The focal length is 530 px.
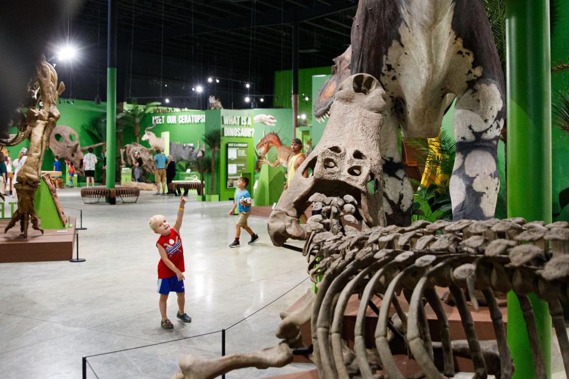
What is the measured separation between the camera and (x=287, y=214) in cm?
214

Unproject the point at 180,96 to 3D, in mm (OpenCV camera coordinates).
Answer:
(-5686, -5103, 29172)

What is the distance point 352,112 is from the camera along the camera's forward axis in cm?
239

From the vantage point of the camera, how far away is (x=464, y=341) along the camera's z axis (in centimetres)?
250

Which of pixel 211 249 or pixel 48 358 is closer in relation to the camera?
pixel 48 358

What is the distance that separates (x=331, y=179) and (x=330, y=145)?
18 centimetres

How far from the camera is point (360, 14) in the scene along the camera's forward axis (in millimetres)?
2738

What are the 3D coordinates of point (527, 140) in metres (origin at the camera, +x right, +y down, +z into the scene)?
(0.96, -0.20, 2.12)

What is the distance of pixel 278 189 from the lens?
14.7m

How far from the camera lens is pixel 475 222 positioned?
1645 mm

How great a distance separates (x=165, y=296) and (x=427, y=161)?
3.36 meters

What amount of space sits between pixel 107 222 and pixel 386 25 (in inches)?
397

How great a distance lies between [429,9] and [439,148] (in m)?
3.78

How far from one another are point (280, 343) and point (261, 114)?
53.3 feet

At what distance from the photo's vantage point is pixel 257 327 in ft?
14.7

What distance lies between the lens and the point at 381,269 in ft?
5.43

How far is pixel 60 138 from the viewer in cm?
2475

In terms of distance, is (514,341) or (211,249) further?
(211,249)

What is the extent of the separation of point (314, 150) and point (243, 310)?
3122mm

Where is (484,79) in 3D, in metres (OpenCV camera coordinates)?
(0.98, -0.54, 2.62)

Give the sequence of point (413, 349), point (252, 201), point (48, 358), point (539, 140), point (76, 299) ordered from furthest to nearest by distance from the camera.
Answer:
point (252, 201)
point (76, 299)
point (48, 358)
point (539, 140)
point (413, 349)

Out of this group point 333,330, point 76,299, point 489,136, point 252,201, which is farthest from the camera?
point 252,201

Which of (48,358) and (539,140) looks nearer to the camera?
(539,140)
